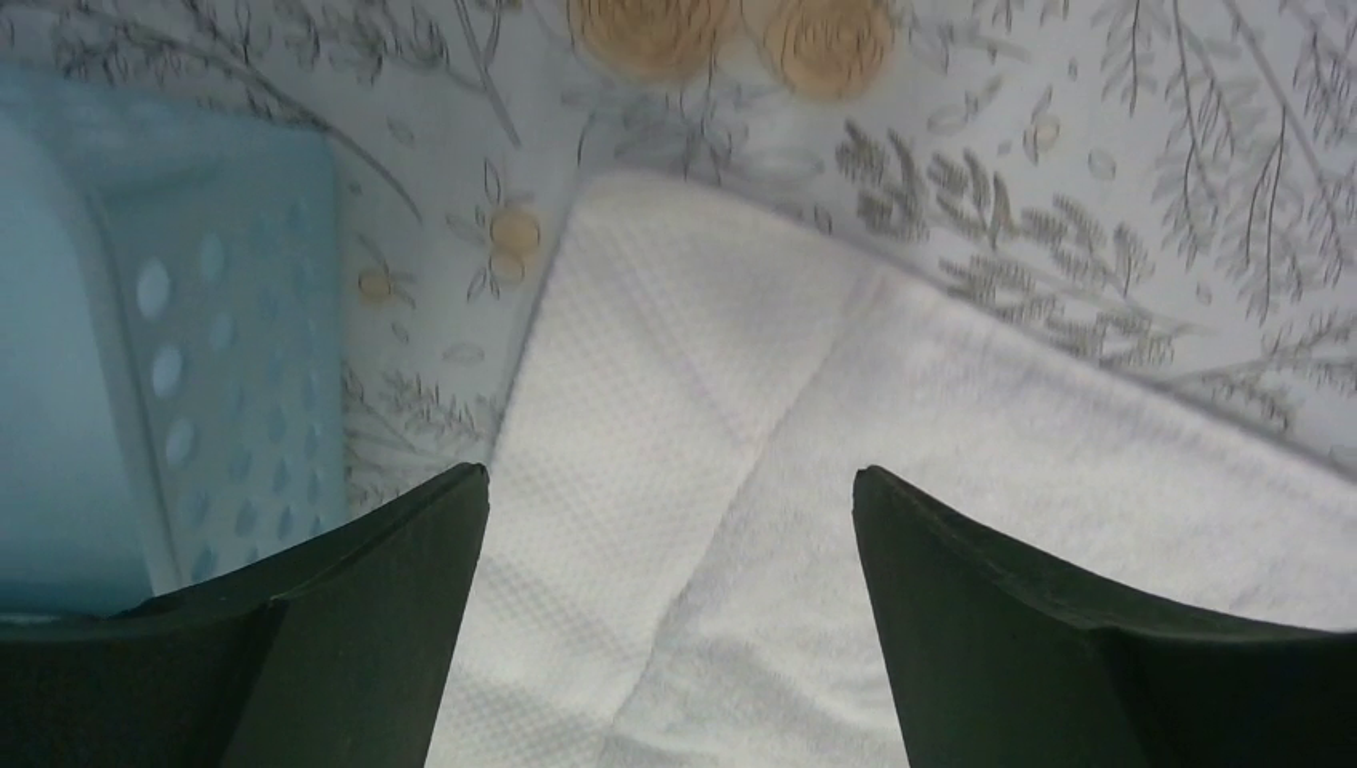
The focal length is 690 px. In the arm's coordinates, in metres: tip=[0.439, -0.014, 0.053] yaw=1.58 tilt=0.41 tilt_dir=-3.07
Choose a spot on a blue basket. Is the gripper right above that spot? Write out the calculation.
Blue basket: pixel (172, 336)
Spot straight below the gripper: (677, 376)
Error right in the image ≈ -0.083 m
Error up in the image ≈ 0.041 m
Image right, in the arm's axes = (cos(yaw), sin(yaw)) = (cos(1.58), sin(1.58)) = (-0.009, 1.000)
Image up, in the arm's axes = (-sin(yaw), cos(yaw)) = (-1.000, -0.009)
Move = error right · image right + error up · image up = -0.083 · (-0.009, 1.000) + 0.041 · (-1.000, -0.009) = (-0.040, -0.083) m
New position = tip + move = (0.439, -0.014) + (-0.040, -0.083) = (0.399, -0.097) m
Distance to move = √((-0.040)² + (-0.083)²) = 0.092 m
Lined up (within 0.02 m)? 0.092 ≥ 0.02, so no
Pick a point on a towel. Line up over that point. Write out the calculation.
Towel: pixel (751, 364)
Spot straight below the gripper: (677, 376)
Error right in the image ≈ 0.021 m
Error up in the image ≈ 0.004 m
Image right, in the arm's axes = (cos(yaw), sin(yaw)) = (cos(1.58), sin(1.58)) = (-0.009, 1.000)
Image up, in the arm's axes = (-sin(yaw), cos(yaw)) = (-1.000, -0.009)
Move = error right · image right + error up · image up = 0.021 · (-0.009, 1.000) + 0.004 · (-1.000, -0.009) = (-0.004, 0.021) m
New position = tip + move = (0.439, -0.014) + (-0.004, 0.021) = (0.435, 0.007) m
Distance to move = √((-0.004)² + 0.021²) = 0.021 m
Lined up already (within 0.02 m)? 0.021 ≥ 0.02, so no
